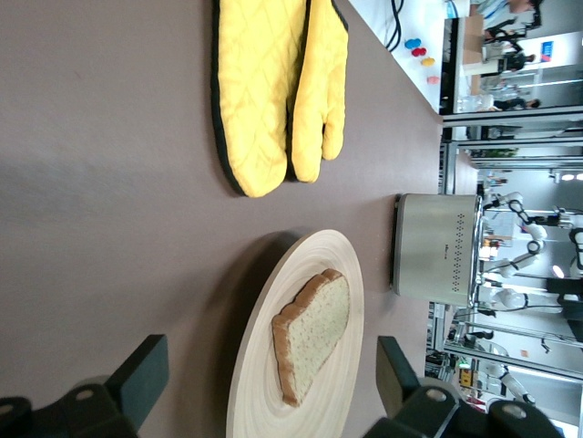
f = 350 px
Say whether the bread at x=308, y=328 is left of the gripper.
no
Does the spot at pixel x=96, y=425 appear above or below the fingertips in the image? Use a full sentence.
The spot at pixel x=96, y=425 appears below the fingertips in the image.
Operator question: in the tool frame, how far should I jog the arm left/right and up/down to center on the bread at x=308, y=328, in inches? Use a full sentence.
To center the bread at x=308, y=328 on the tool axis, the gripper moves 1.0 in right and 2.9 in down.
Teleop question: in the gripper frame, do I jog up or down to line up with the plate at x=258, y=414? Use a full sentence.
For pointing at the plate at x=258, y=414, the required vertical shift in the gripper frame is down.
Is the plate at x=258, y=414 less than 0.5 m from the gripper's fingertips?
yes
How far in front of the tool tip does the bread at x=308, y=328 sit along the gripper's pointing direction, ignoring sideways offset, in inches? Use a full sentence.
Along where the gripper points, the separation between its tips and the bread at x=308, y=328 is 8.7 in.
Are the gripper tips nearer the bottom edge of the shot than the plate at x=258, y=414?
No.
